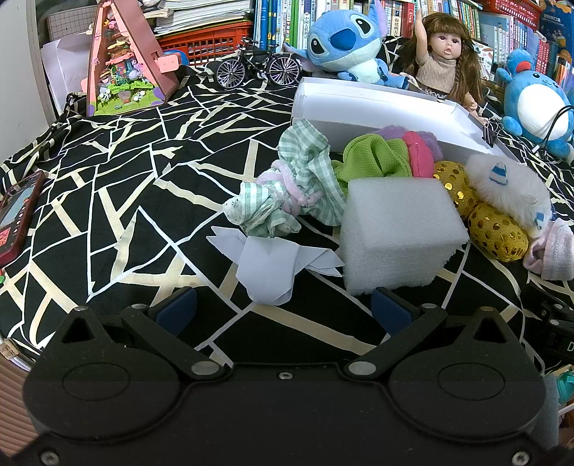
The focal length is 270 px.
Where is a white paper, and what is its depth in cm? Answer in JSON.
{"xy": [269, 264], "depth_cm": 13.6}
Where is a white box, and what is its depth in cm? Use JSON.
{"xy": [345, 110], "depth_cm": 37.2}
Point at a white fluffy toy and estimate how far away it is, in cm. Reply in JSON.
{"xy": [505, 183], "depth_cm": 14.1}
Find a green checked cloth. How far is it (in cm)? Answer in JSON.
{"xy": [258, 211], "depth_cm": 16.0}
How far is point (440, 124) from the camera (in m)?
0.371
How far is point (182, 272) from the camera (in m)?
0.165
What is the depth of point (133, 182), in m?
0.236
